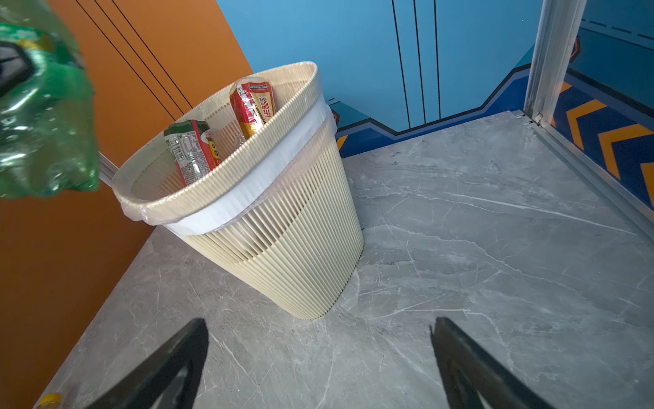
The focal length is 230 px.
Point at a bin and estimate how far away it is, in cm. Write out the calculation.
Position in the image: (266, 216)
Endpoints: (212, 260), (320, 79)
Size in the image = √((320 - 212)² + (260 - 79)²) = 211 px
Actual size ≈ 21.6 cm
Depth = focal length × actual size / size in the image = 230 × 21.6 / 211 = 23.5 cm
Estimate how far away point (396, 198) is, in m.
0.486
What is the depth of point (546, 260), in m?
0.313
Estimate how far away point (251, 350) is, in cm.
39.1
